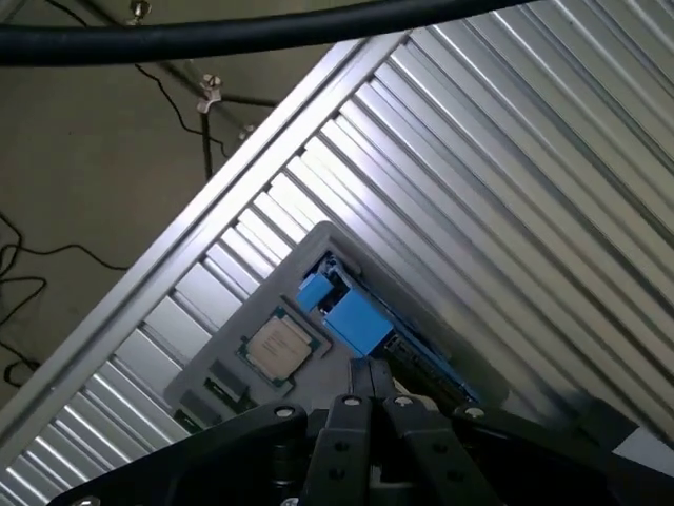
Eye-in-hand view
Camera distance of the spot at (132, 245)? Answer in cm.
121.1 cm.
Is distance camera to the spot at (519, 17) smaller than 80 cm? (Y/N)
Y
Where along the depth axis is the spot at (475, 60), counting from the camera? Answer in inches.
Estimated at 13.0 in.
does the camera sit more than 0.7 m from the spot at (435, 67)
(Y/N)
N
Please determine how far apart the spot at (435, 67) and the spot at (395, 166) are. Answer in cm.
About 8.4 cm, straight-line.
